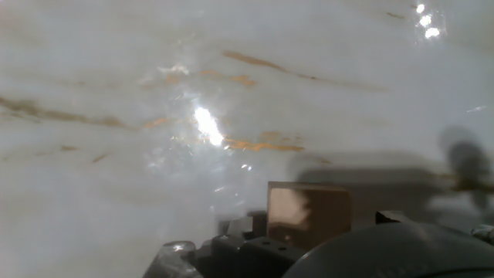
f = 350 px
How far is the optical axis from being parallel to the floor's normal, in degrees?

3°

